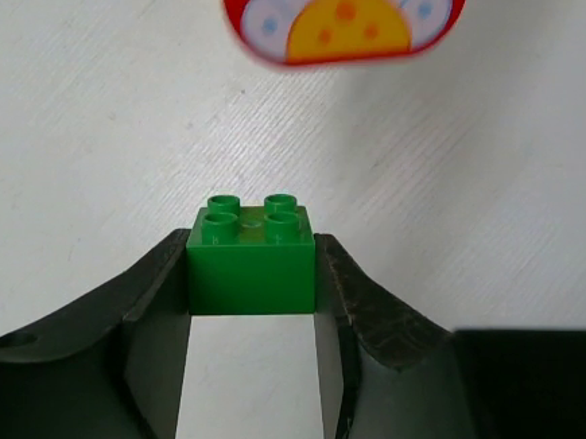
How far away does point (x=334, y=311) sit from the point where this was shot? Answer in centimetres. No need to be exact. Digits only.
10
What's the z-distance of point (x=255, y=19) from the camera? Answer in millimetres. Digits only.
136
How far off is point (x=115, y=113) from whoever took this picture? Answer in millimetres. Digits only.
346
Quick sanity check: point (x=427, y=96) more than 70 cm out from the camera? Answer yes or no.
No
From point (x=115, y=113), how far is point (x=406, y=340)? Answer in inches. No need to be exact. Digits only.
12
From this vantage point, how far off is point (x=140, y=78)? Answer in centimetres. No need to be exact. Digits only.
34
